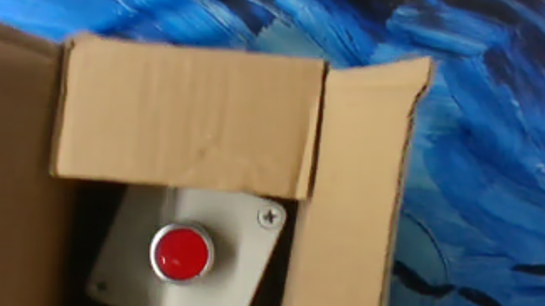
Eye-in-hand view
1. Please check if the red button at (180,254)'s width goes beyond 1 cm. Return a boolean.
true
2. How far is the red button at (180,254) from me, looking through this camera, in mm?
Estimated at 336 mm.
